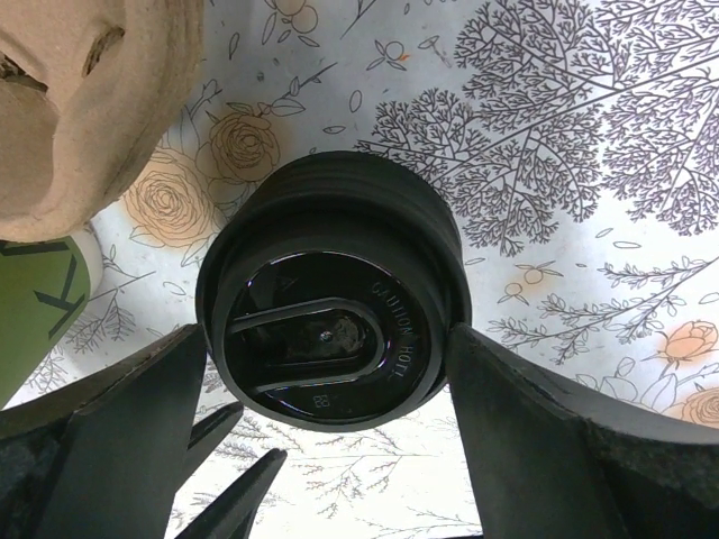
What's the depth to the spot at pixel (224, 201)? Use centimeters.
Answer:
Estimated at 19.0cm.
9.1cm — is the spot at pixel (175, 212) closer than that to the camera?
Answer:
nope
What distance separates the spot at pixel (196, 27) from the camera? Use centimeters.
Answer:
The depth is 11.3cm.
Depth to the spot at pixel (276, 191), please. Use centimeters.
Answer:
Its depth is about 14.7cm.
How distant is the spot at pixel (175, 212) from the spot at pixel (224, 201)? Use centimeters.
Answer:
2.3cm or so.
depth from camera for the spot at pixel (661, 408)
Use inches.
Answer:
I'd say 8.4in.
